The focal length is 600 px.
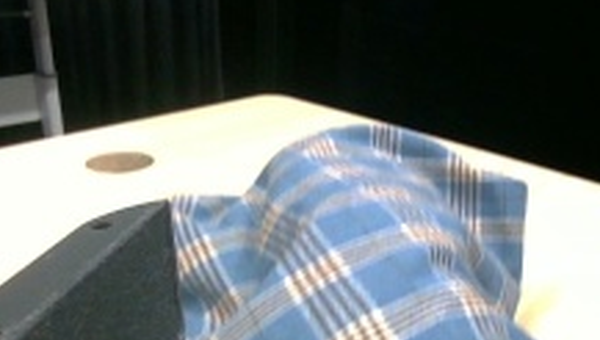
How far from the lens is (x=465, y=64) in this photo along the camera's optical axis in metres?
1.413

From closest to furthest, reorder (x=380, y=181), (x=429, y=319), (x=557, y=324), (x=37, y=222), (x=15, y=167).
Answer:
(x=429, y=319) → (x=380, y=181) → (x=557, y=324) → (x=37, y=222) → (x=15, y=167)

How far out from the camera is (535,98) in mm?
1293

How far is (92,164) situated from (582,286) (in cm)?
36.8

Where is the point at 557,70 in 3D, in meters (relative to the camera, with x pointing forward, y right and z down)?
(1.237, 0.558, -0.219)

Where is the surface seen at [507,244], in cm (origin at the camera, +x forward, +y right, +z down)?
(30.1, 10.9, 3.9)

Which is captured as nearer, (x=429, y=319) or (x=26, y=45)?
(x=429, y=319)

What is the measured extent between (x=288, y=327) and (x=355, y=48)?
5.145ft

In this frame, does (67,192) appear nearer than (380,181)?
No

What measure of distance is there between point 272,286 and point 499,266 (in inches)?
5.17

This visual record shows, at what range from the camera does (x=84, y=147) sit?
53.1 cm

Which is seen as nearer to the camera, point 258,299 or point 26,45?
point 258,299

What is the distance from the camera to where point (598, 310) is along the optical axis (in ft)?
1.015

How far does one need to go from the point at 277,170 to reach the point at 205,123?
329mm

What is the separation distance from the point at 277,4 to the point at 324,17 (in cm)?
16.9

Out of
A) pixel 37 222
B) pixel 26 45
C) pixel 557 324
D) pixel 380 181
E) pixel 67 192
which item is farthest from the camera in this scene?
pixel 26 45

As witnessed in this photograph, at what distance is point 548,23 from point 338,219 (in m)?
1.192

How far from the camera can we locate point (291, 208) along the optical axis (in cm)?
24.1

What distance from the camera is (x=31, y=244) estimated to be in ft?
1.221

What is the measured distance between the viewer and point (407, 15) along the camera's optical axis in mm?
1517

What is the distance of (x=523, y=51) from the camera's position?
4.229 ft

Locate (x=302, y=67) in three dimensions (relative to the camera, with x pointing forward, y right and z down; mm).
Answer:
(1752, 16, -292)

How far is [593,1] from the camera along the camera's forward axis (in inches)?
45.18
